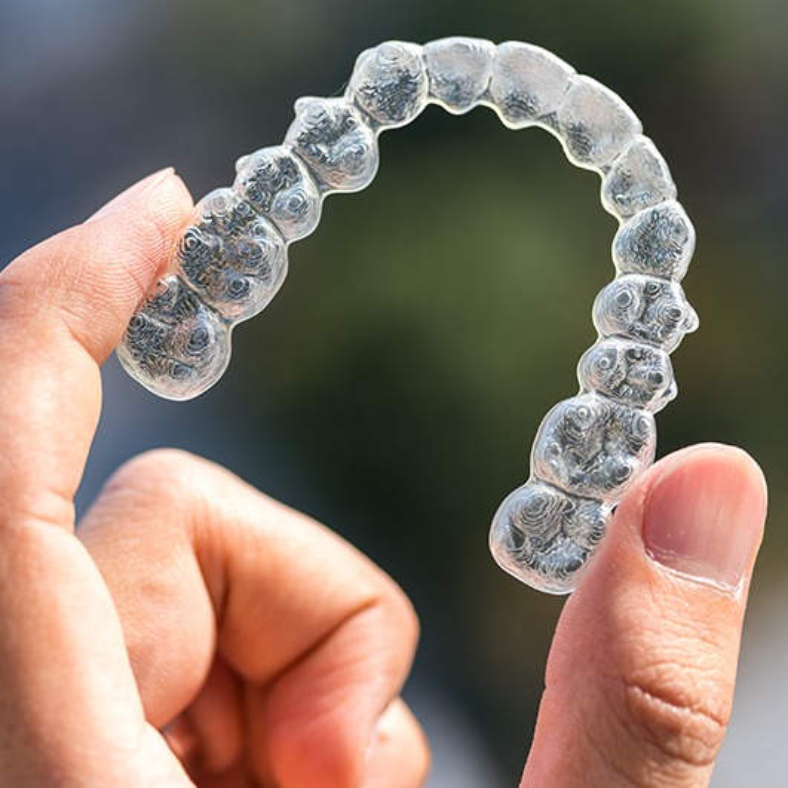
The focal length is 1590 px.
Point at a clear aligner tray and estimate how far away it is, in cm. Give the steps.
Pixel: (349, 162)
Endpoints: (238, 171), (670, 371)
Span in the image = sqrt((670 - 238)^2 + (371 - 171)^2) = 476 px
True span ≈ 5.2 cm
Distance from the camera = focal length * true span / span in the image = 1590 * 5.2 / 476 = 17.4 cm
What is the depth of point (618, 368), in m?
0.169
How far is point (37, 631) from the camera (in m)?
0.143
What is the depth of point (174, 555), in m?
0.207
